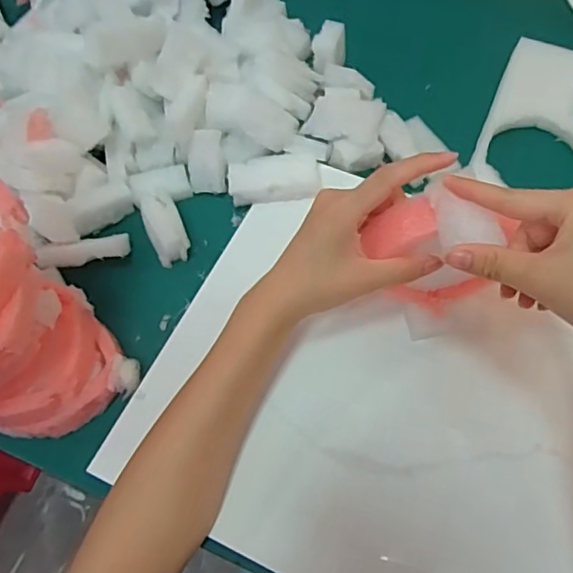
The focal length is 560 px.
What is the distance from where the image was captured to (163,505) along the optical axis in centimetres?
32.7

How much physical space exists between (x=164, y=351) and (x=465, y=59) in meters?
0.459

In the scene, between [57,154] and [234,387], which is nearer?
[234,387]

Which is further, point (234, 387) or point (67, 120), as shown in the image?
point (67, 120)

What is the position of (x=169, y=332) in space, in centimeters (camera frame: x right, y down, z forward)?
(-8.7, 3.7, 43.4)

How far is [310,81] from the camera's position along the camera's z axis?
50.6 cm

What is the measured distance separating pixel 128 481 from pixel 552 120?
431 millimetres

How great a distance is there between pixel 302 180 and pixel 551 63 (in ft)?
0.822

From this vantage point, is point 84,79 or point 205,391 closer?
point 205,391

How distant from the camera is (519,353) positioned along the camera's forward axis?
0.389 metres

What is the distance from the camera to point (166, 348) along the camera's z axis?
42.4 cm

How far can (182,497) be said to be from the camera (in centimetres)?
33.2

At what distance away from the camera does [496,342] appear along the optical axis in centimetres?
39.4

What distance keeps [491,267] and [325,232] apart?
10.1 centimetres

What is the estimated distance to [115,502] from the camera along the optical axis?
0.332 metres

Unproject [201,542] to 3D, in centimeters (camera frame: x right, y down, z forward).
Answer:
(-5.2, 16.2, 34.6)

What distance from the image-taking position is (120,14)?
513 millimetres

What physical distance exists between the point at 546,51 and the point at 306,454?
16.40 inches

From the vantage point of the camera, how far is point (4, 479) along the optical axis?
108.4 centimetres

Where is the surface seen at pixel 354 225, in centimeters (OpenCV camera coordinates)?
(4.1, -3.4, 32.8)

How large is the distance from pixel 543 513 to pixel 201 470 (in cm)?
21.7
